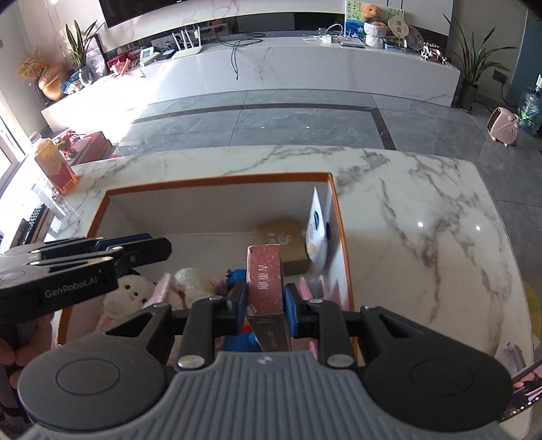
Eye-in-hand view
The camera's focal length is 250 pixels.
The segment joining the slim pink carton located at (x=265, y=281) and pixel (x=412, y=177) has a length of 40.3 cm.
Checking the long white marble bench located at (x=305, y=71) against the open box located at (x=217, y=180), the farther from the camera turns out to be the long white marble bench.
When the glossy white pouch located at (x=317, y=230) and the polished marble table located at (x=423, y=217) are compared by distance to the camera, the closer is the glossy white pouch.
